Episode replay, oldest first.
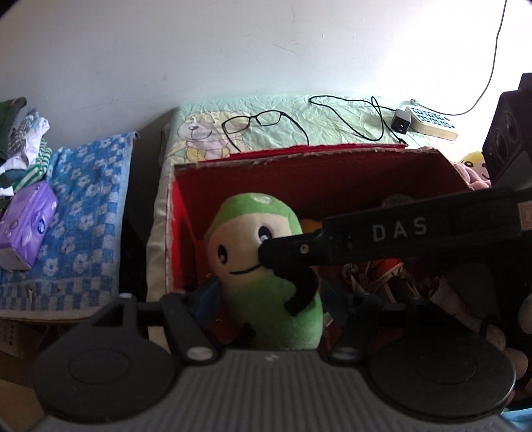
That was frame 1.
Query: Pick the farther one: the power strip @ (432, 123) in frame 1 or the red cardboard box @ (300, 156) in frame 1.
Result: The power strip, it's more distant.
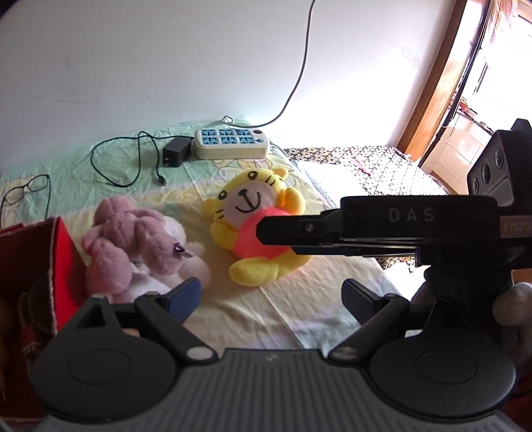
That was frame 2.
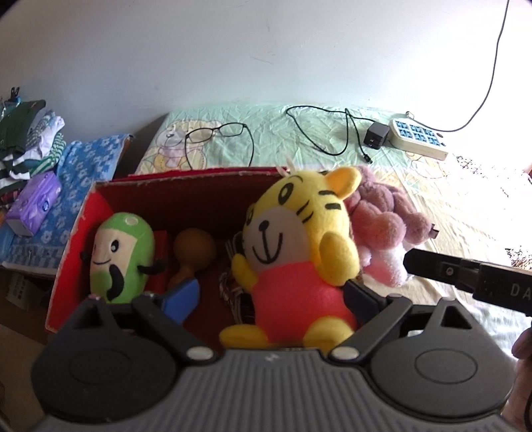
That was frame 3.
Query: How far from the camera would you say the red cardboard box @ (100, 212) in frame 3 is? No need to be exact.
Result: Its depth is about 0.26 m.
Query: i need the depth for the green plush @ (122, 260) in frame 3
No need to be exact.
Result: Roughly 0.21 m.
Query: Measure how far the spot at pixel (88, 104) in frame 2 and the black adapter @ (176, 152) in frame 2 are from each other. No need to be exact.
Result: My estimate is 0.29 m.
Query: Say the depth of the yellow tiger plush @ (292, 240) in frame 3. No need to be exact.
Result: Somewhere near 0.20 m.
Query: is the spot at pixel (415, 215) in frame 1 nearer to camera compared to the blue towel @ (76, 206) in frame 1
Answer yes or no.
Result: Yes.
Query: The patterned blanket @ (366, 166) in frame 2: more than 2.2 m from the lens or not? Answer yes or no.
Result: No.
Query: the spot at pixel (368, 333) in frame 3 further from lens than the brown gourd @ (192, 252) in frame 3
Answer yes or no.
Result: No.
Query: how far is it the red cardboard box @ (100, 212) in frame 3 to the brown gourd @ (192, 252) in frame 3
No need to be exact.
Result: Close to 0.13 m.
